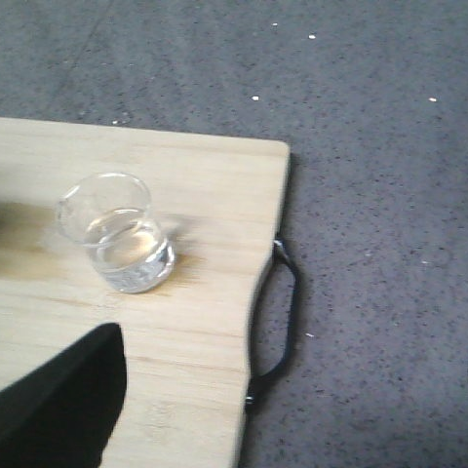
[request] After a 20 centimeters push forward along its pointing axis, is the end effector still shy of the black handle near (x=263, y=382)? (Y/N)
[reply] N
